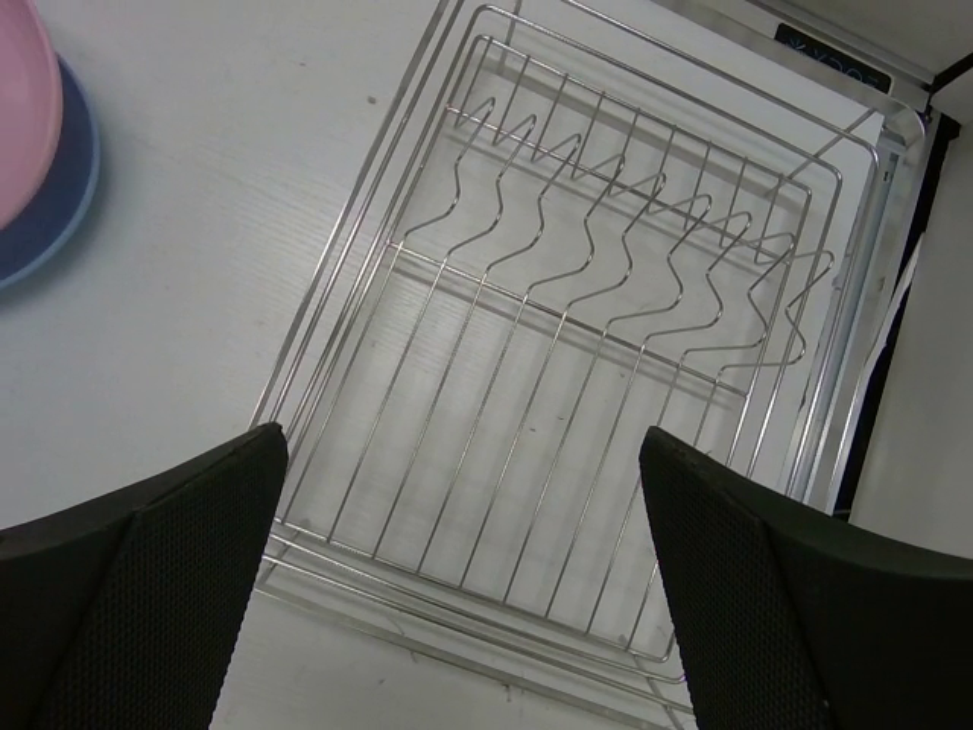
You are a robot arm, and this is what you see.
How far ahead of the fingertips is the pink plate located at (32,99), measured along the gripper's pointing direction? Use millimeters. Approximately 308mm.
How far does the hand have to reach forward to get level with the light blue plate located at (52,216)? Use millimeters. Approximately 229mm.
For alignment with the light blue plate located at (52,216), would you move the gripper left or right? Left.
